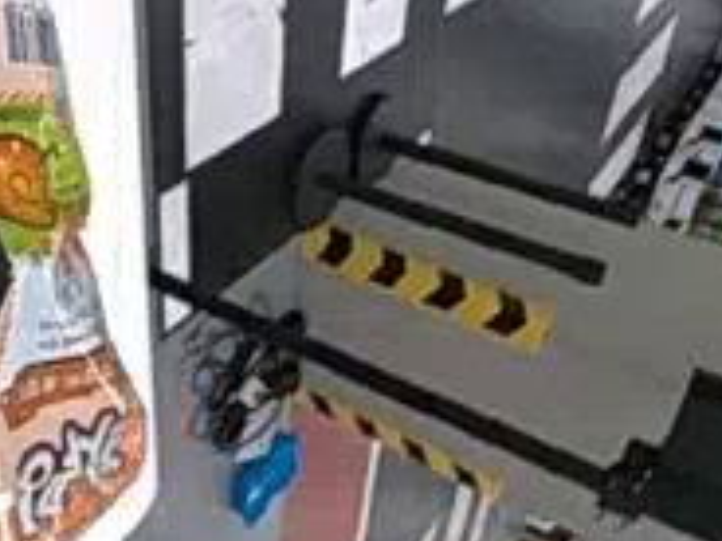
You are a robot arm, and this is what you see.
<question>Which is the closer of the two, the point at (614,33) or the point at (692,437)? Tell me briefly.</question>
<answer>The point at (692,437) is in front.</answer>
<question>For this image, determine the depth of the point at (343,33). Tell me briefly.</question>
<answer>Somewhere near 2.47m.</answer>
<question>Tell me if the point at (688,397) is nearer to the camera than 0.86m.</question>
<answer>no</answer>
<question>Does the point at (437,378) sit beyond the 4m mark from the camera?</question>
<answer>no</answer>
<question>Now find how far the point at (614,33) is from the point at (692,437). Tell me briefly.</question>
<answer>Around 4.73m, point to point.</answer>
<question>is the point at (672,92) behind the point at (296,421) depth-wise</question>
<answer>yes</answer>
